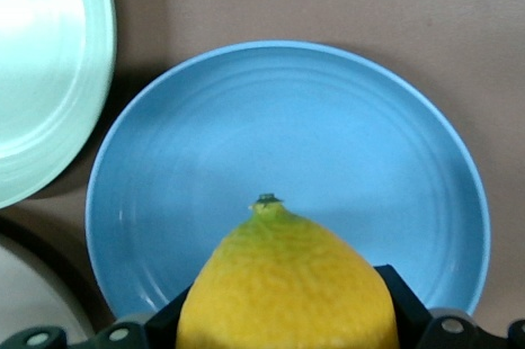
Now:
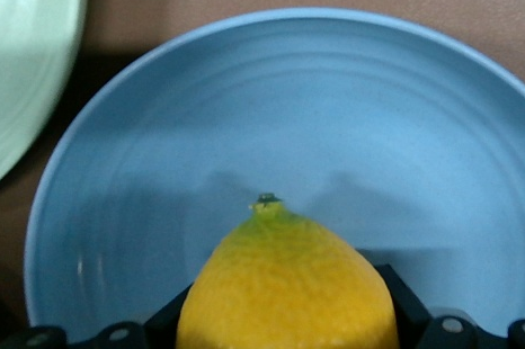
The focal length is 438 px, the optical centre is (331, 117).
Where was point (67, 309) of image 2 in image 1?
[120, 250]
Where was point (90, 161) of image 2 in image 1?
[131, 148]
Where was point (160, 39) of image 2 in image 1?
[171, 63]
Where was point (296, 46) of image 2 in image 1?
[262, 63]
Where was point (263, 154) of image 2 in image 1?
[247, 137]
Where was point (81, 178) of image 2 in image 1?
[125, 160]
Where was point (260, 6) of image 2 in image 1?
[238, 36]
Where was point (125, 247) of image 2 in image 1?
[156, 207]
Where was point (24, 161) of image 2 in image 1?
[81, 153]
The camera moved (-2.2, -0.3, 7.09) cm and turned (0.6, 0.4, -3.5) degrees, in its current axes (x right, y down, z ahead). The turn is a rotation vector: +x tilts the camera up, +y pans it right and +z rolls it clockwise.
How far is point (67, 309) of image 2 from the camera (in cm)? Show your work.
Match in image 1: (120, 250)
Lens distortion: small
With the camera's turn undone = (120, 250) rotated by (-0.6, -0.4, 3.5) degrees = (108, 242)
Shift in y = 242 − 309 = -67 px
Pixels from centre = 242 − 117 = 125 px
Depth = (focal length × move down − pixels from centre × move ahead) / shift = (438 × (-0.3) − 125 × 7.09) / (-67) = (-131.4 − 886.25) / (-67) = -1017.65 / (-67) = 15.2 cm
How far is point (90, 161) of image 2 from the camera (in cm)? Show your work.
Match in image 1: (131, 148)
Lens distortion: small
With the camera's turn undone = (131, 148) rotated by (-0.6, -0.4, 3.5) degrees = (125, 140)
Shift in x = 125 − 90 = 35 px
Pixels from centre = 125 − 331 = -206 px
Depth = (focal length × move right − pixels from centre × move ahead) / shift = (438 × (-2.2) − (-206) × 7.09) / 35 = (-963.6 − (-1460.54)) / 35 = 496.94 / 35 = 14.2 cm
